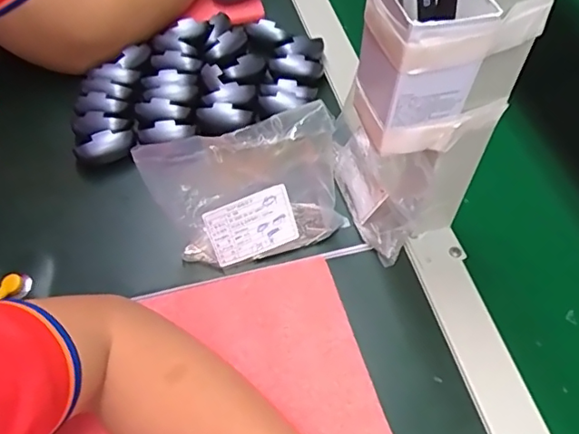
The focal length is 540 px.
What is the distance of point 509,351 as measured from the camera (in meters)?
0.418

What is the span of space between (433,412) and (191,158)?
0.251m

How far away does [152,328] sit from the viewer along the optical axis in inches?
13.40

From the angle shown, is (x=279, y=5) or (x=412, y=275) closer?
(x=412, y=275)

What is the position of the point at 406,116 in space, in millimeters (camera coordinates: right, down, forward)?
(71, -61, 331)

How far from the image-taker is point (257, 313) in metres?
0.415

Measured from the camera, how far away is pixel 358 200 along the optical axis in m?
0.469

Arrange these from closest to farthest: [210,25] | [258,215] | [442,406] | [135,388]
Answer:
[135,388]
[442,406]
[258,215]
[210,25]

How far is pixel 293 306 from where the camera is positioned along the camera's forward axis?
418 millimetres

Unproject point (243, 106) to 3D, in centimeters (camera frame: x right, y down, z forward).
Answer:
(-4.4, -10.7, 52.9)

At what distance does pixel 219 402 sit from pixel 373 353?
13.2 cm

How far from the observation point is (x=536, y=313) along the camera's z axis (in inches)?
17.20

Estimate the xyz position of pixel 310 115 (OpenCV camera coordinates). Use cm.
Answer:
(1.6, -7.5, 40.3)

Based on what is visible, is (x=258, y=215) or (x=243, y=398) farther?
(x=258, y=215)

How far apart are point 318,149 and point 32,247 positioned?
0.862 feet

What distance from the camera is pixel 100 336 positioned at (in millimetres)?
321

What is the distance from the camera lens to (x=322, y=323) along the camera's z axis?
1.350 feet

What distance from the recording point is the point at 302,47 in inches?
22.55

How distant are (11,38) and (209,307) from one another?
335mm

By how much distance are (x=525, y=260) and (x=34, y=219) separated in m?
0.429

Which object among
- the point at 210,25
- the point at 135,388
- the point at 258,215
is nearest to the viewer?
the point at 135,388

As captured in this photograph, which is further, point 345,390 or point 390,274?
point 390,274

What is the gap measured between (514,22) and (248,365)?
0.914 ft
